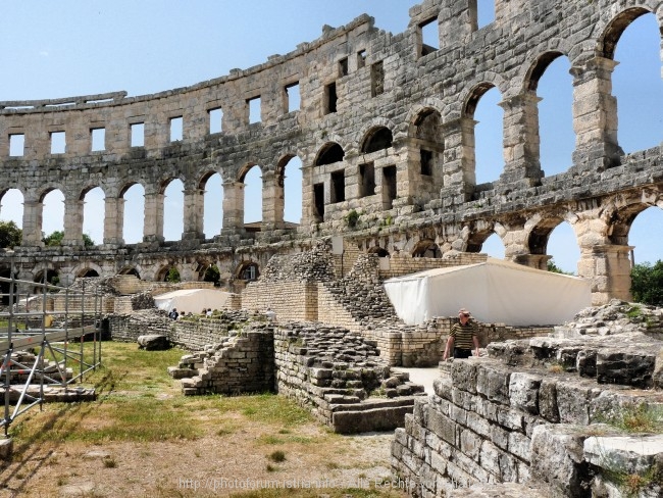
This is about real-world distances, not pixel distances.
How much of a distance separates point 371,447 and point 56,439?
369 centimetres

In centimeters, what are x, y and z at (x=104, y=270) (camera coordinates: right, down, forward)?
(-1235, 119, 3108)

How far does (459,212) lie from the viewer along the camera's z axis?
1838cm

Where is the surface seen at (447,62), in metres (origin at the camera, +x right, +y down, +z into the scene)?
(4.09, -6.57, 20.16)

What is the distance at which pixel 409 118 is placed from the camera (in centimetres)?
2141

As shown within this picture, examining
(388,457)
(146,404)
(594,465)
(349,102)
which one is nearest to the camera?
(594,465)

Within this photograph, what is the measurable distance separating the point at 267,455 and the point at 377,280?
9.60 metres

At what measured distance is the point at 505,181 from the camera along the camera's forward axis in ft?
57.8

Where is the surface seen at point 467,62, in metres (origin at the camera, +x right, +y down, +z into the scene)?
(4.61, -6.30, 19.33)

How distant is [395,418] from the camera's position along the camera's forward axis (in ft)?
23.3

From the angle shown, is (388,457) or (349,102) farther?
(349,102)

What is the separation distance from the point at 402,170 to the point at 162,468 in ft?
55.9

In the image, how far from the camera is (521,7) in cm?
1784

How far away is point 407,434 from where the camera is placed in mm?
5301

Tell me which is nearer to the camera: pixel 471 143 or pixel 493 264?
pixel 493 264

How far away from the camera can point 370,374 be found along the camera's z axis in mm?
7953

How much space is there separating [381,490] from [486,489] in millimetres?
2244

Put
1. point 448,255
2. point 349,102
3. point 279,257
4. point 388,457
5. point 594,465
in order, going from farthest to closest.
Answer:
1. point 349,102
2. point 279,257
3. point 448,255
4. point 388,457
5. point 594,465

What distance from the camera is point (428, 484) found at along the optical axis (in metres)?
4.73

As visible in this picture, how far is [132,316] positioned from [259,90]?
13.0m

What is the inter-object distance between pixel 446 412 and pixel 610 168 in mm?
11735

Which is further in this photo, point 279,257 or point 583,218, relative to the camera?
point 279,257

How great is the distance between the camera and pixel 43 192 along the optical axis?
1288 inches
